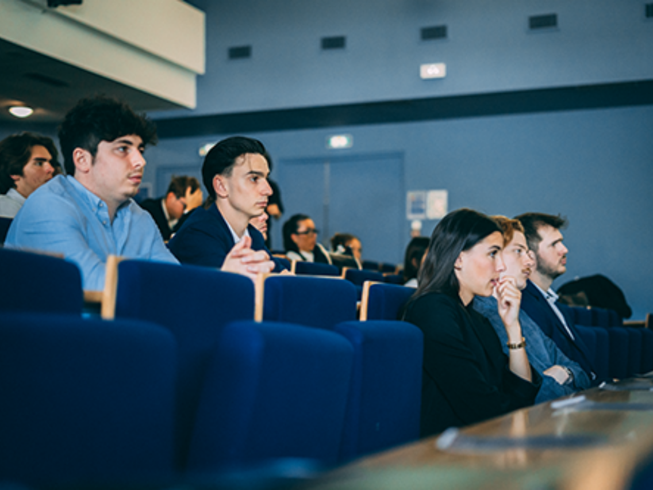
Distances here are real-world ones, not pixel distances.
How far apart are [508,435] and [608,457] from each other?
185 millimetres

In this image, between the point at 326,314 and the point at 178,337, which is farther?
the point at 326,314

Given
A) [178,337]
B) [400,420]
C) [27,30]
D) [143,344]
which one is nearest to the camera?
[143,344]

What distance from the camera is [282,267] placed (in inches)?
106

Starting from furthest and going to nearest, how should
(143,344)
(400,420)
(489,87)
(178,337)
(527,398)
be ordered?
1. (489,87)
2. (527,398)
3. (400,420)
4. (178,337)
5. (143,344)

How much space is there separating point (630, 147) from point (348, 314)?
6.30m

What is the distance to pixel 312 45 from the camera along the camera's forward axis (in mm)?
7386

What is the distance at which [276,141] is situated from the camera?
330 inches

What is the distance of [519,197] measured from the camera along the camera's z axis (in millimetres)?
7328

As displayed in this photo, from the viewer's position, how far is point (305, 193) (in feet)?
27.1

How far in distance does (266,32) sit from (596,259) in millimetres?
4486

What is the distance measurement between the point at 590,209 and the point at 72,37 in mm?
5507

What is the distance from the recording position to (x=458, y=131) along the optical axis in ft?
25.0

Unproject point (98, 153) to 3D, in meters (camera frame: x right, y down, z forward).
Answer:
(-0.69, -0.28, 2.00)

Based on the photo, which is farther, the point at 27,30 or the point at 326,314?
the point at 27,30

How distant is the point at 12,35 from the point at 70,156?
4142mm

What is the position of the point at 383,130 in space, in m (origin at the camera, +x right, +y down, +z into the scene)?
(0.69, -1.39, 7.94)

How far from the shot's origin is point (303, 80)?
7.37 metres

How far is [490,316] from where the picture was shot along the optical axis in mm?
2326

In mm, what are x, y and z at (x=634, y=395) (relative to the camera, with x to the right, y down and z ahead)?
(709, 347, 1497)

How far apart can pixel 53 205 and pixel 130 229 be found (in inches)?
13.3

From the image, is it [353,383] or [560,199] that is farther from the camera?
[560,199]

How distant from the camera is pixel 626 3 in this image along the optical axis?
633 centimetres
